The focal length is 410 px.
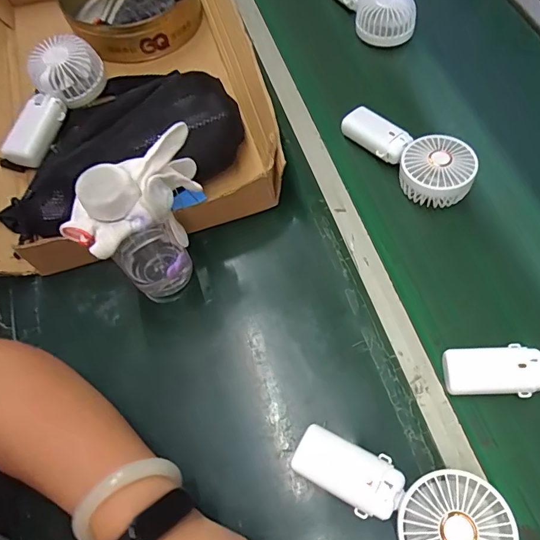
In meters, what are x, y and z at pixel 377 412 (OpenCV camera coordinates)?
(0.103, 0.137, 0.375)

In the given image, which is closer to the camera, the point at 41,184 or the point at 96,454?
the point at 96,454

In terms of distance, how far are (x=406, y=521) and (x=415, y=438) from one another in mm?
79

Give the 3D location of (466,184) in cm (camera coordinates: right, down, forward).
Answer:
(22.8, -9.7, 46.4)

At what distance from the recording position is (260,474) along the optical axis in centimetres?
36.4

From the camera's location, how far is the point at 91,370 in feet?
1.406

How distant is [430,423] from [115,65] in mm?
626

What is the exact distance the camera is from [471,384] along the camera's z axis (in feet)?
1.204

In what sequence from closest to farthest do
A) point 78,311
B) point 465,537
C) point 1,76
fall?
1. point 465,537
2. point 78,311
3. point 1,76

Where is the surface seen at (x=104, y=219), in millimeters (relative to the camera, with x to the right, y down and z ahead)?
(-130, -38, 357)

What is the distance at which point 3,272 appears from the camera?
471 millimetres

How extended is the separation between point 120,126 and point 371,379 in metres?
0.387

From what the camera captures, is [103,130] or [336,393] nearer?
[336,393]

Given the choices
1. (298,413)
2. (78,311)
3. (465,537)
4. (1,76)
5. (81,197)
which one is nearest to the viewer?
(465,537)

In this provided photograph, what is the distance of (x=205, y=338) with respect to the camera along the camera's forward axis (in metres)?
0.437

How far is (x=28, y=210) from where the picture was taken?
0.496 meters

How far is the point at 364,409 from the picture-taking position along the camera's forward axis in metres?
0.378

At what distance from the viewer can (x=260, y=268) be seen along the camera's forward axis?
481 millimetres

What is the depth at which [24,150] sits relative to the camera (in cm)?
54.3

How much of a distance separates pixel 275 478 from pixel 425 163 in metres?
0.383

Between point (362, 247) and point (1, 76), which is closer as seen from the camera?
point (362, 247)

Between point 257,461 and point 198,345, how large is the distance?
13.2 centimetres

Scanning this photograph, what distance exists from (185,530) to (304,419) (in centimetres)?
14.1
